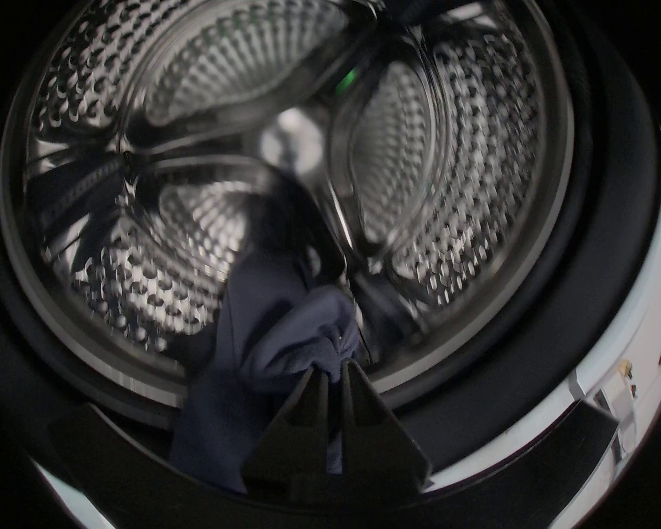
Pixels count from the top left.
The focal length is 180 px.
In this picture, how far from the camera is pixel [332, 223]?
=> 275 millimeters
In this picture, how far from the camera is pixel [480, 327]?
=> 104 millimeters
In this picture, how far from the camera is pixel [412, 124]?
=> 238 millimeters
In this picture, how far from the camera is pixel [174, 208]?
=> 203 millimeters
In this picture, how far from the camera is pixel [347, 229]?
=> 291 millimeters
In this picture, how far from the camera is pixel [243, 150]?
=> 184 millimeters
